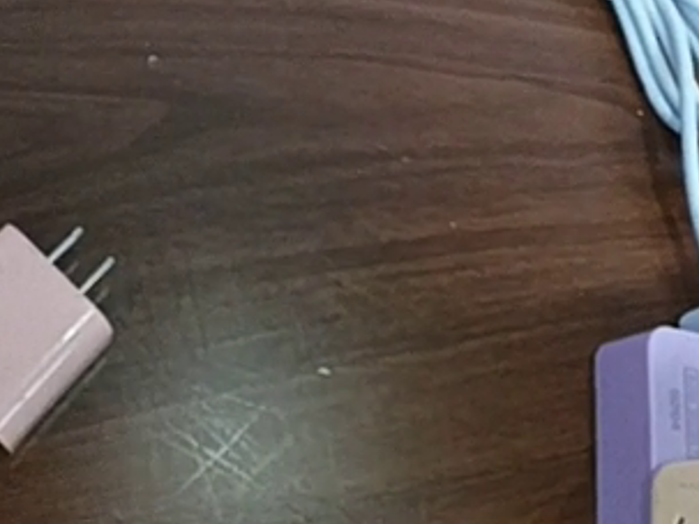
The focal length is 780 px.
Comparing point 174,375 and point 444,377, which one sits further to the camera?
point 444,377

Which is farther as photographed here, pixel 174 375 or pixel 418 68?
pixel 418 68

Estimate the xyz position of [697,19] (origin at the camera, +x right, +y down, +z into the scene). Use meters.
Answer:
(0.154, -0.116, 0.321)

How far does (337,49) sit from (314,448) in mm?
143

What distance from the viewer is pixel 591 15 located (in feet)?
1.112

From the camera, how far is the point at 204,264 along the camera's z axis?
237 mm

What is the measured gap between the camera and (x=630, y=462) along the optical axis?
247 millimetres

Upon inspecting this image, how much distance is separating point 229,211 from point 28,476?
0.101 meters

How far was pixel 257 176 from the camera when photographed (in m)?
0.252

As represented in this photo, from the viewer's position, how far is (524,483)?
253 mm

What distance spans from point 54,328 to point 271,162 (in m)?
0.096

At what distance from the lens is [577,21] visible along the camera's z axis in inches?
13.13

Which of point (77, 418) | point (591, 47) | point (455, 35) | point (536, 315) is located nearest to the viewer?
point (77, 418)

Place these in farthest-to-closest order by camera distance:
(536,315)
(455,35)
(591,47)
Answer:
(591,47)
(455,35)
(536,315)

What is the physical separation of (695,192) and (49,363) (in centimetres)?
25.3

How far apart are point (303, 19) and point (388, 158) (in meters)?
0.061

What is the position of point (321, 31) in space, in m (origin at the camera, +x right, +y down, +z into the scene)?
(-0.011, -0.085, 0.280)

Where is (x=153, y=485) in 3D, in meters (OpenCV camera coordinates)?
(-0.057, 0.062, 0.210)

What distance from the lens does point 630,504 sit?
9.55 inches

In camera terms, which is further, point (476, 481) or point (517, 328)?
point (517, 328)

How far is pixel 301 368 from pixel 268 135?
0.258 feet

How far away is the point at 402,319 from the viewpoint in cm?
25.5

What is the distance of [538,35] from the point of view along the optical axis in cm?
32.1
